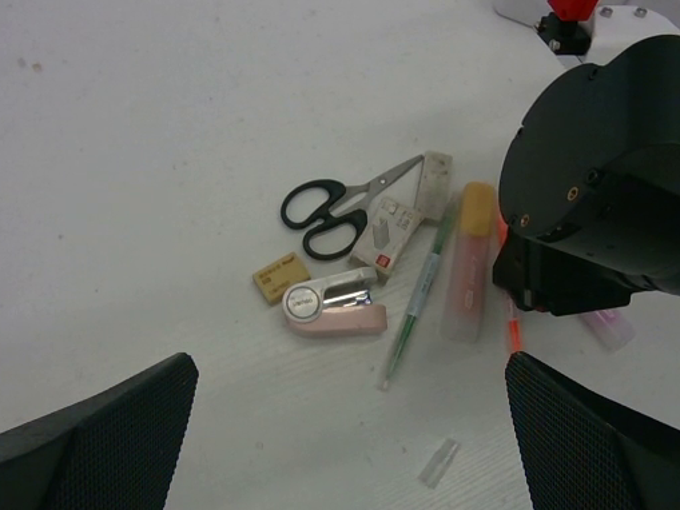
How close are the fingertips to the small tan eraser at x=282, y=273, distance-wise? Tell me briefly.
The small tan eraser at x=282, y=273 is 20.4 centimetres away.
Along the viewing direction, how far away is the pink stapler? Tell me briefly.
Maybe 32.8 centimetres.
distance gripper fingertips→the black-handled scissors? Tell me briefly.
I estimate 24.5 centimetres.
